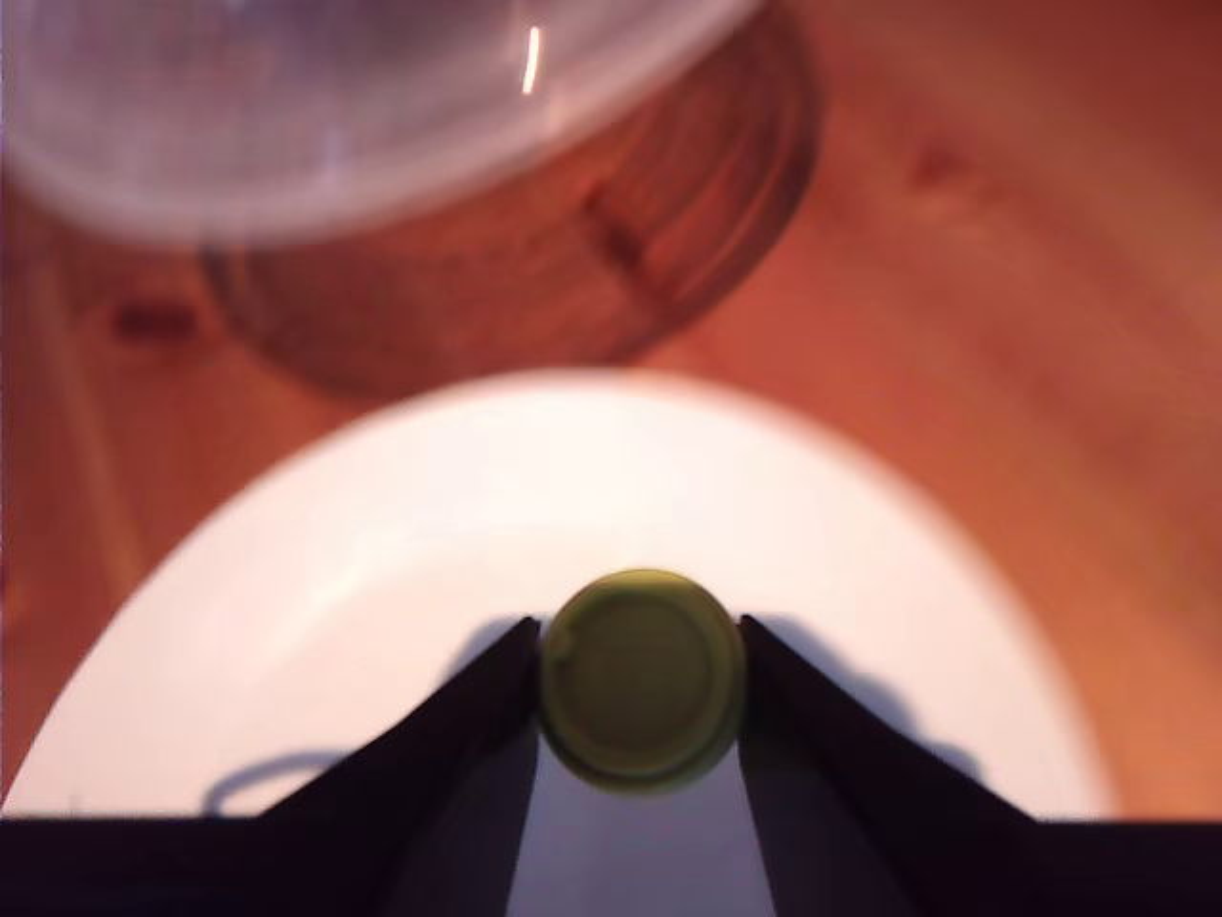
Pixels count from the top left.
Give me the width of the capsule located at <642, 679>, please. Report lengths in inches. 1.1 inches.
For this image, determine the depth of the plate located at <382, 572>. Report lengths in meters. 0.192 meters.
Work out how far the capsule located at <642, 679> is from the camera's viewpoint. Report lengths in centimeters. 11.7 centimeters.
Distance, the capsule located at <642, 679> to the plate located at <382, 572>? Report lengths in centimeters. 9.3 centimeters.
